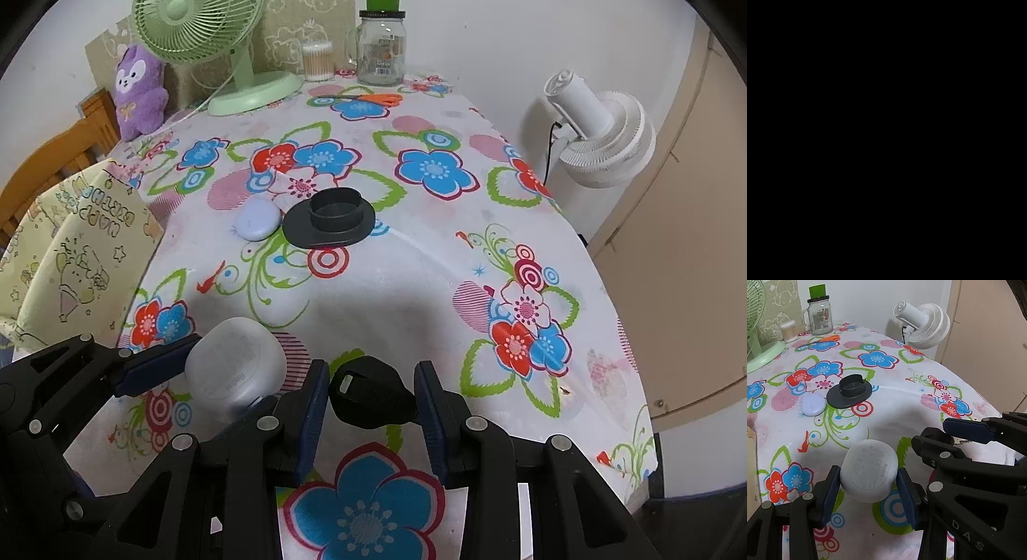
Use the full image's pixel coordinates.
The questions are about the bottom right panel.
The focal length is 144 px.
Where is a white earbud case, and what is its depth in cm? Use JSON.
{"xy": [869, 470], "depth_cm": 10.6}
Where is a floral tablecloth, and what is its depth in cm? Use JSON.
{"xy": [901, 409], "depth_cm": 19.7}
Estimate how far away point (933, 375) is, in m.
0.246
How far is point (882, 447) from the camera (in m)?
0.117
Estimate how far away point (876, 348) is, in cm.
30.2
